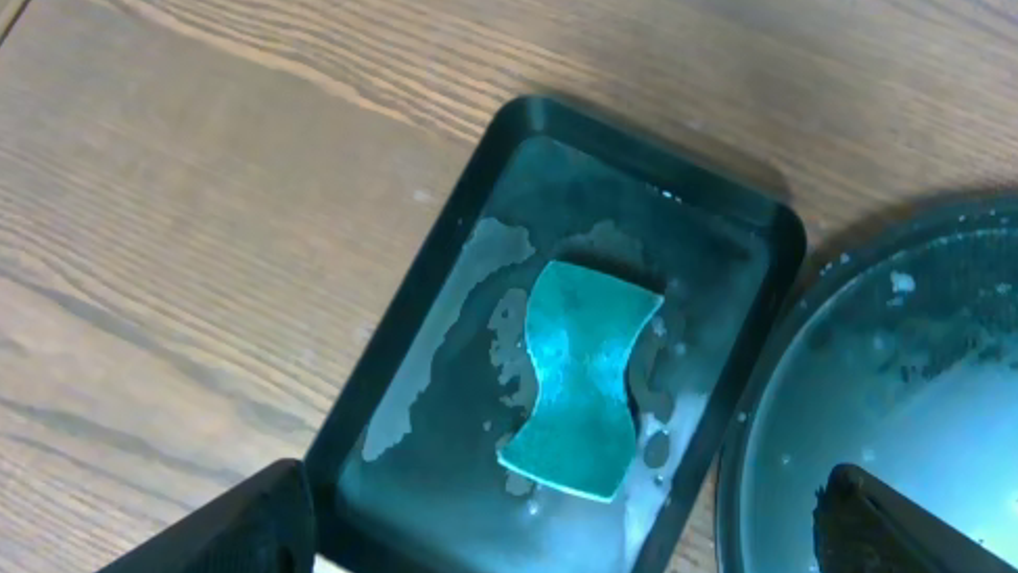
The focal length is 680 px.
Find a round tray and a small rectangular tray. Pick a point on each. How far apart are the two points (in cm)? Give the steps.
Round tray: pixel (993, 364), depth ≈ 37.6 cm
Small rectangular tray: pixel (511, 557), depth ≈ 36.8 cm
Gap in the image plane ≈ 28.8 cm
Depth gap = 37.6 - 36.8 = 0.8 cm
Total distance = √(gap in the image plane² + depth gap²) = √(28.8² + 0.8²) = 28.8 cm
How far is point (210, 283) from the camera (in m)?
0.413
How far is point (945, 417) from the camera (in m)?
0.371
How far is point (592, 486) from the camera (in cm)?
34.6
